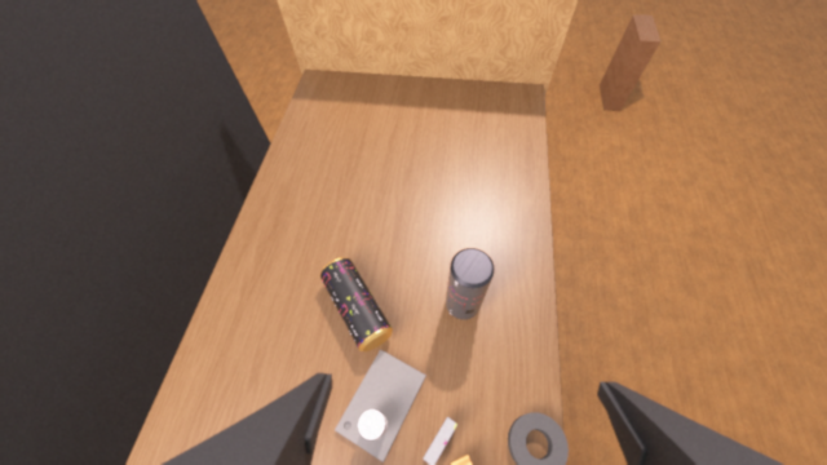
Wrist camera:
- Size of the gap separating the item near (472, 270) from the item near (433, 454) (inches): 5
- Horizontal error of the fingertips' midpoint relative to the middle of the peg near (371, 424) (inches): 3
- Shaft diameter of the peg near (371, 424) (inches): 1
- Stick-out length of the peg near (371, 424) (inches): 2
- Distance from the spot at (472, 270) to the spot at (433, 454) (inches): 9
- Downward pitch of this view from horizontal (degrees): 60
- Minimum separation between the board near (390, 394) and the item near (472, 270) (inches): 4
